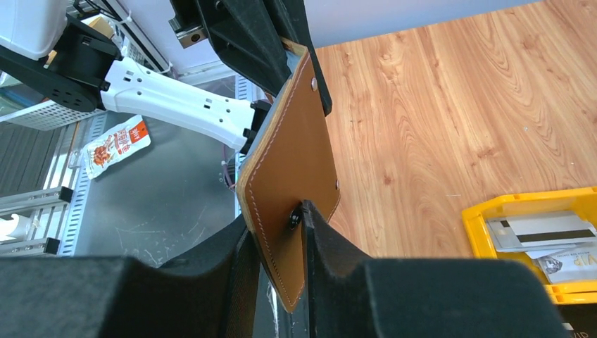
The spot at x=46, y=143 appears at a camera distance of 74.5 centimeters.
Behind the spot at x=293, y=170, at a greater camera distance, sits the spot at x=502, y=71, by 42.8 centimeters.
Comparing the spot at x=237, y=239 and the spot at x=193, y=231, the smaller distance from the camera belongs to the spot at x=237, y=239.
Looking through the camera, the spot at x=251, y=280 is about 10.6 centimeters away.
